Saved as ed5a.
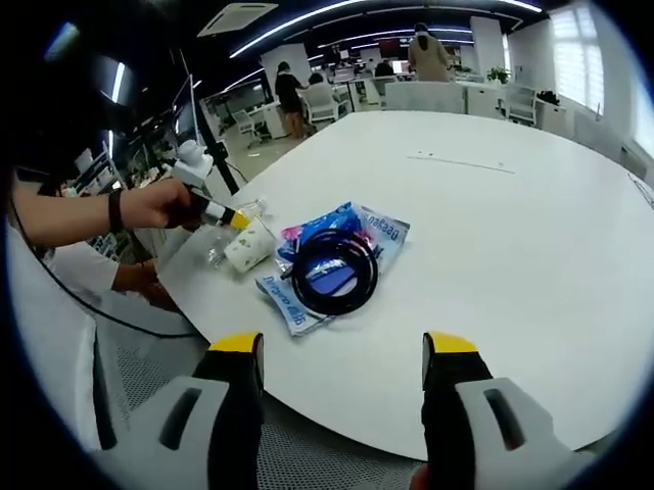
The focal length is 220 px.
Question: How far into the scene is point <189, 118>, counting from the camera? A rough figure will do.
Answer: Its depth is about 42 cm.

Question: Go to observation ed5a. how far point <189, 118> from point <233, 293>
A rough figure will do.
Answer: Best guess: 49 cm.

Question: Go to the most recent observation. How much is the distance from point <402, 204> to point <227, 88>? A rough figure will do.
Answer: 588 cm or so.

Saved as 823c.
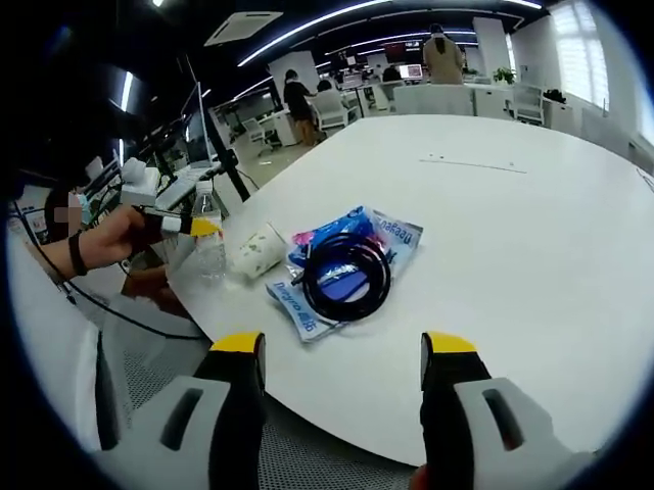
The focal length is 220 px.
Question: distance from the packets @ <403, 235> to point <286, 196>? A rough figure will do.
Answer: That's roughly 35 cm.

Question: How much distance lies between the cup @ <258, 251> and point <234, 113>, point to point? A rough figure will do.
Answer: Roughly 567 cm.

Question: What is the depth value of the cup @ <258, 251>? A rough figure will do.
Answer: 31 cm or so.

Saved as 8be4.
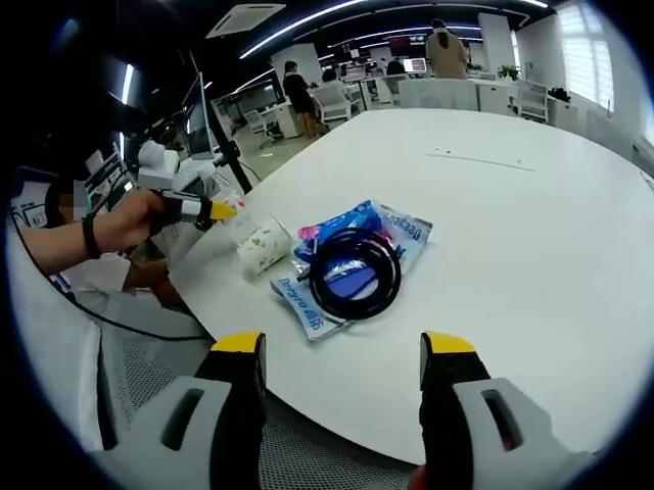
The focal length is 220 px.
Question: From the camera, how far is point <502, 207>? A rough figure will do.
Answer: About 29 cm from the camera.

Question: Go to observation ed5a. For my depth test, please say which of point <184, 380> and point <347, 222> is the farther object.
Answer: Point <347, 222> is deeper.

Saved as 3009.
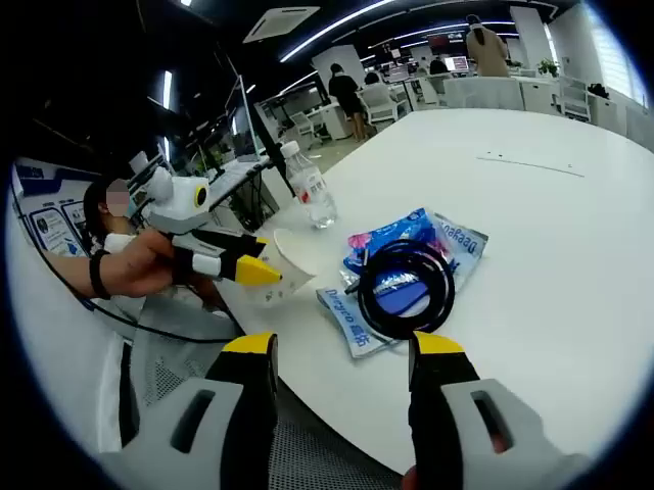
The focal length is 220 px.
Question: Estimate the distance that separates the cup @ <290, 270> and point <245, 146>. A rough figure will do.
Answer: I get 52 cm.

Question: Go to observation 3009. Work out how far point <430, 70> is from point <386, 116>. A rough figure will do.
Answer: Just about 93 cm.

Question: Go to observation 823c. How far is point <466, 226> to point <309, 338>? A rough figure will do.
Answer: About 28 cm, straight-line.

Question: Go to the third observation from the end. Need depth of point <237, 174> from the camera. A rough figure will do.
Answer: It's 68 cm away.

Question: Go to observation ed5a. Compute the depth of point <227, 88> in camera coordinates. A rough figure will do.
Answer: 392 cm or so.

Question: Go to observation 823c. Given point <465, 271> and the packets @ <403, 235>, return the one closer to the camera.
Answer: Point <465, 271> is closest.

